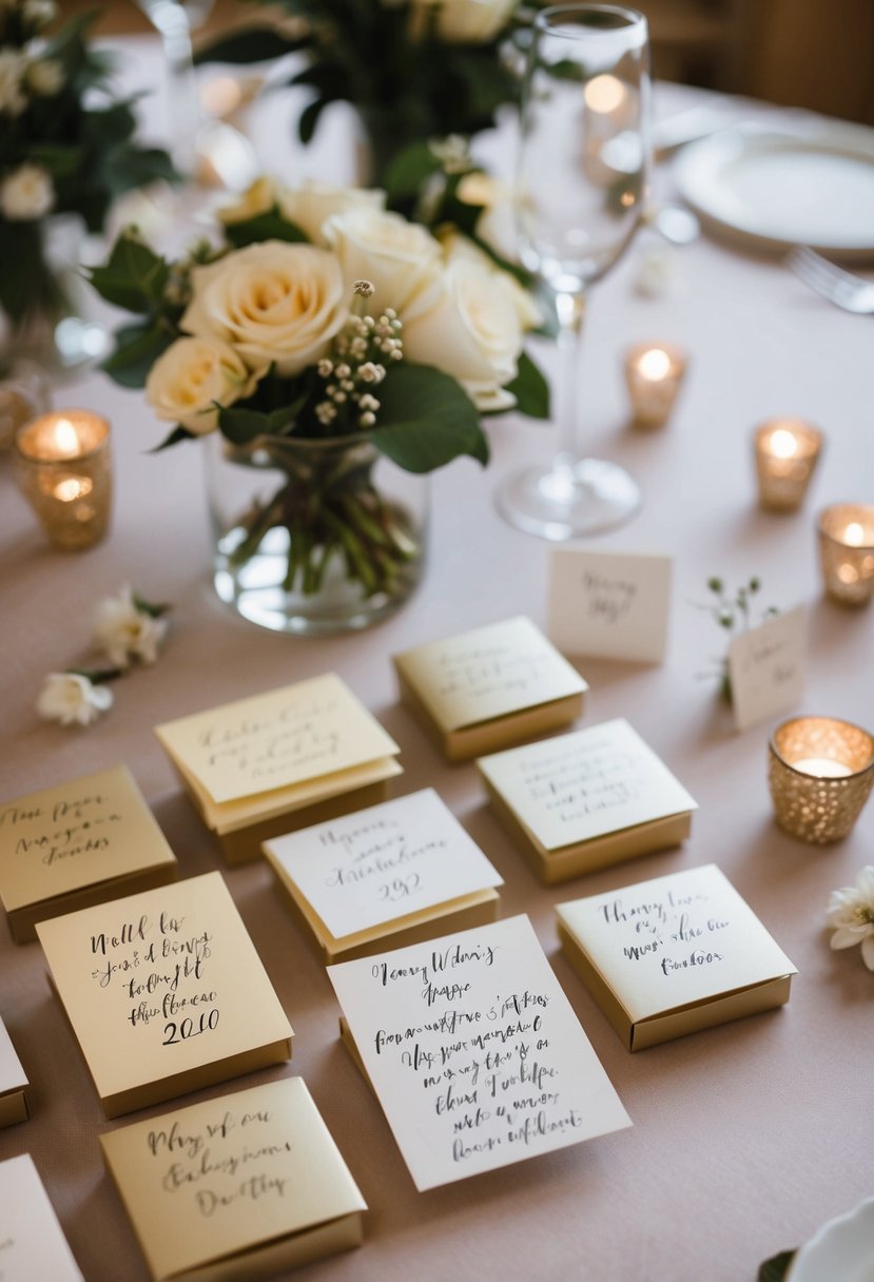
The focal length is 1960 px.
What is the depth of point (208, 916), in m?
0.74
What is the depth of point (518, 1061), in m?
0.70
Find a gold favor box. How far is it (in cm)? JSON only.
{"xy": [164, 992], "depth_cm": 71.5}
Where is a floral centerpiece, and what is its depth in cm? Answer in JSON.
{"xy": [322, 384], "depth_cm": 83.2}
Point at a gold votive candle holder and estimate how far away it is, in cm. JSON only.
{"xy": [66, 474], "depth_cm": 92.2}
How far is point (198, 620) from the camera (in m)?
0.92
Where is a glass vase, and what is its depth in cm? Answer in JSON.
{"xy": [314, 532], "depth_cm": 88.8}
